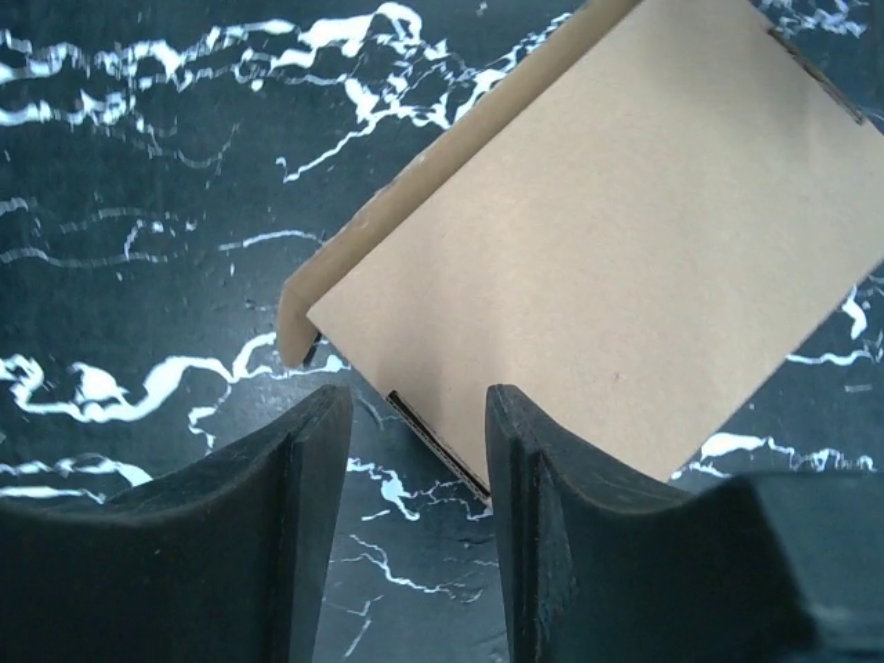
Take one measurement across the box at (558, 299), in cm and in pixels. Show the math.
Physical size ≈ 19.7 cm
Edge pixels: (420, 434), (802, 62)
Size in the image = √((802 − 420)² + (434 − 62)²) = 533 px
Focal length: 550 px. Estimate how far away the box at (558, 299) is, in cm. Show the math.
Depth = focal length × physical size / size in the image = 550 × 19.7 / 533 = 20.3 cm
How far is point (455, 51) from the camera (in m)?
0.23
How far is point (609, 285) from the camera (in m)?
0.19
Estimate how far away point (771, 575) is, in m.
0.03
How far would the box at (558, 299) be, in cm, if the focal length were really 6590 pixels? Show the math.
Depth = focal length × physical size / size in the image = 6590 × 19.7 / 533 = 243.6 cm
